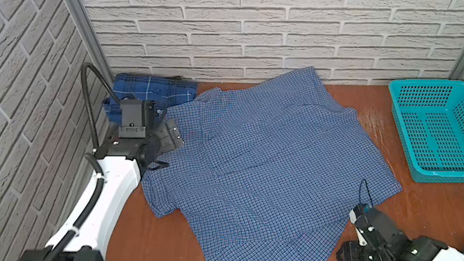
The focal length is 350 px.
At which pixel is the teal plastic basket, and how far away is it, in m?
(445, 135), 1.127 m
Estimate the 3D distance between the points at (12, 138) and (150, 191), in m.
0.345
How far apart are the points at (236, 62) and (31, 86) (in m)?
0.598
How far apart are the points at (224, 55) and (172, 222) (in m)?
0.564
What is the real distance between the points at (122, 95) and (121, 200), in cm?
59.1
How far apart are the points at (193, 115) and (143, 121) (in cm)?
39.1
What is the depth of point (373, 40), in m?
1.145
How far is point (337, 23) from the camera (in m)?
1.087
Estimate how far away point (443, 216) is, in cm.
95.3
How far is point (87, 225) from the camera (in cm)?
46.2
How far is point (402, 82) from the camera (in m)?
1.144
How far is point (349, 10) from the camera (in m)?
1.063
